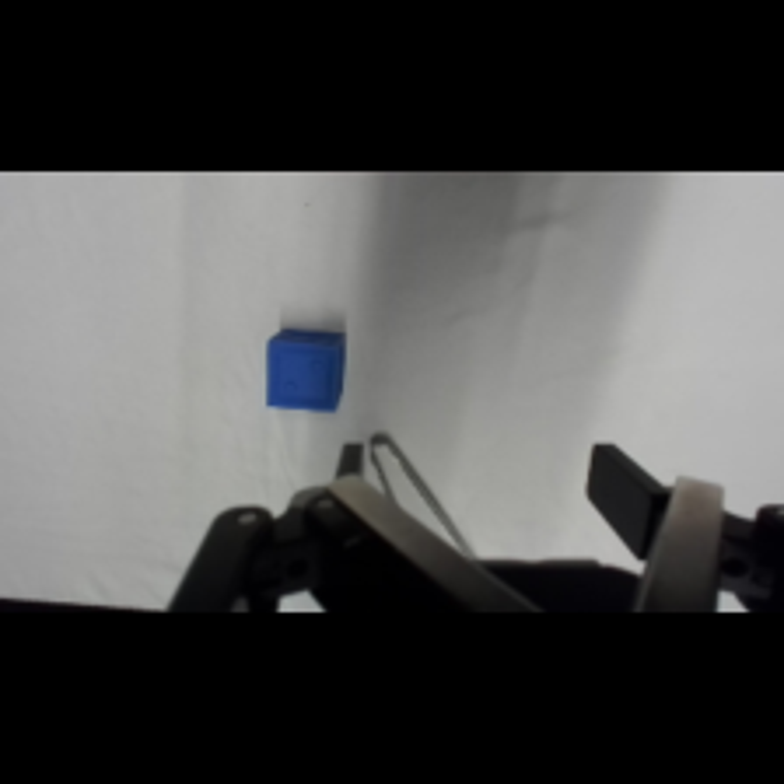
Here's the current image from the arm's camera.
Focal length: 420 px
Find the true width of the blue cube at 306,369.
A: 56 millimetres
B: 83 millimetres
A: 56 millimetres
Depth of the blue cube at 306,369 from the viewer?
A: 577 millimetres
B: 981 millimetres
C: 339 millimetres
C: 339 millimetres
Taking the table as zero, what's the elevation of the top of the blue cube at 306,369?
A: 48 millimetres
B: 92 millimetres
A: 48 millimetres
